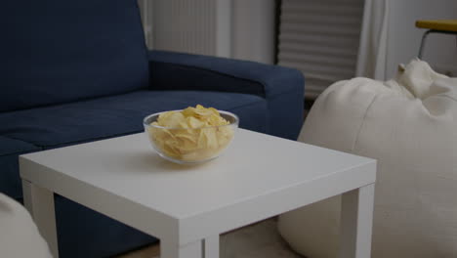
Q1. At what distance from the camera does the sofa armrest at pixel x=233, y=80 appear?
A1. 141.2 in

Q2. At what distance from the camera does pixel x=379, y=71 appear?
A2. 180.1 in

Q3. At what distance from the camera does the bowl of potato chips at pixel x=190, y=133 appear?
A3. 88.3 in

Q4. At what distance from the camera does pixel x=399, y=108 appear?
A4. 108.4 in

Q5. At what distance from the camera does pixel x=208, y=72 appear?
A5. 144.2 in

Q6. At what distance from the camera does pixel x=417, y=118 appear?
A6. 106.5 in

